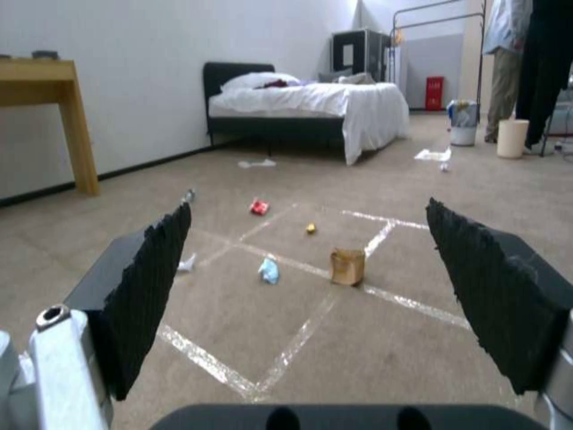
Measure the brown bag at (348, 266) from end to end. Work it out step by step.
Actual size ≈ 12.8 cm
Endpoints: (330, 266), (364, 266)
Size in pixels = 364 − 330 = 34 px
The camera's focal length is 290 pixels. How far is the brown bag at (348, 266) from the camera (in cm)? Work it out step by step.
Distance = focal length × actual size / size in pixels = 290 × 12.8 / 34 = 109.2 cm
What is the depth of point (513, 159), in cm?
258.0
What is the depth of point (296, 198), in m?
2.020
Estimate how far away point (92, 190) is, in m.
2.362
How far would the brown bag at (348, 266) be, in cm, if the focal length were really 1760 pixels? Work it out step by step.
Distance = focal length × actual size / size in pixels = 1760 × 12.8 / 34 = 662.6 cm
